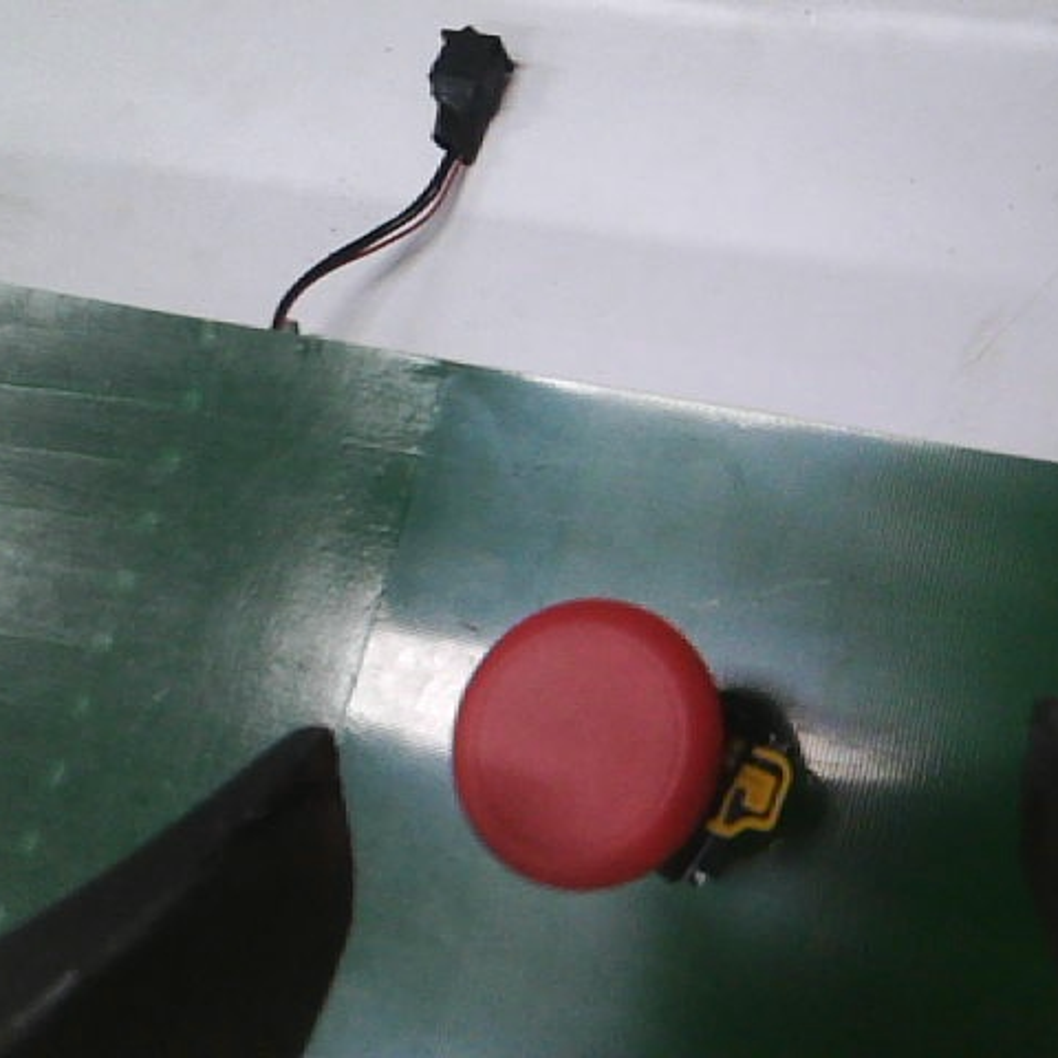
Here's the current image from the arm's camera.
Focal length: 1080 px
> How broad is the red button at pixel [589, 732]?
1.4 inches
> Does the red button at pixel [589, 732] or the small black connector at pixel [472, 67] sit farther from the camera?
the small black connector
